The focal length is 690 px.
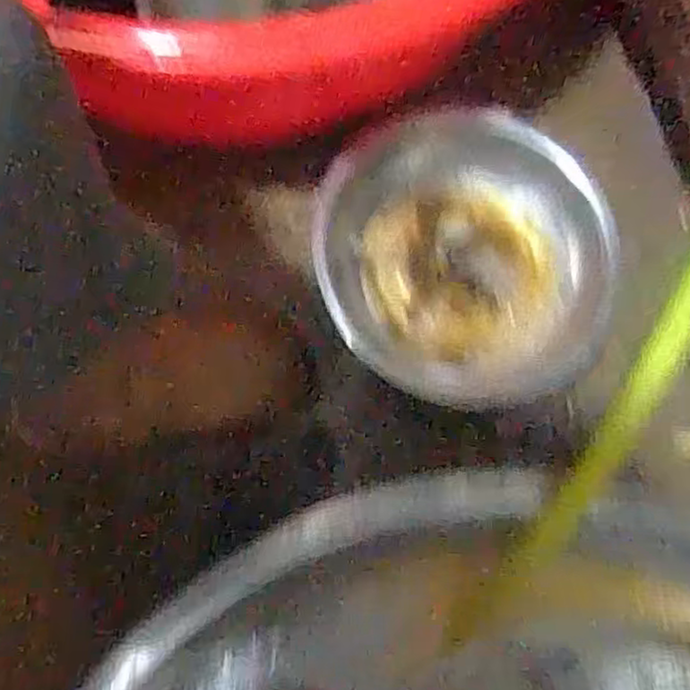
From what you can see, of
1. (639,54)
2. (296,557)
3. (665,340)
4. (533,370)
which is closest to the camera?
(665,340)

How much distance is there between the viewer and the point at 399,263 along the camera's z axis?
635mm

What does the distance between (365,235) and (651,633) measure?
1.285ft

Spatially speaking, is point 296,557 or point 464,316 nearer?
point 296,557

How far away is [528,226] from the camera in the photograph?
630mm

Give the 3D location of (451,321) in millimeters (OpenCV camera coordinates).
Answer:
(96, -22, 625)

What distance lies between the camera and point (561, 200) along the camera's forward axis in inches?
24.35

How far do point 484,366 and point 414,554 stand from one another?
229 mm

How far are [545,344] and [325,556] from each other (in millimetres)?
295

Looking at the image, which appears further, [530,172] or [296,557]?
[530,172]

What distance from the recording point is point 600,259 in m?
0.612

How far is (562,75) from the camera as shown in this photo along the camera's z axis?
68.5 cm

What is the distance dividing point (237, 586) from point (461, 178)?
0.411 meters

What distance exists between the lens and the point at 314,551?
0.414 m

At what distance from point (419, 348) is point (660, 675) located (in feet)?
1.006

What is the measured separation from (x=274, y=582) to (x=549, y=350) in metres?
0.323

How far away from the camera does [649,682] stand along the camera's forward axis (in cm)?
48.0

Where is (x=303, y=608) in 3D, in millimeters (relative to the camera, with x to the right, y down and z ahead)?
(-25, 156, 407)

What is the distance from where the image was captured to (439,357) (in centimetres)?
61.3

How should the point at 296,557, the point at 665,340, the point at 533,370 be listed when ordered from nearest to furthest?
1. the point at 665,340
2. the point at 296,557
3. the point at 533,370

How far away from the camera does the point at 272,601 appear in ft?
1.330

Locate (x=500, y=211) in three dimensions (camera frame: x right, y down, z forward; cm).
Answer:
(14.3, -12.3, 63.4)
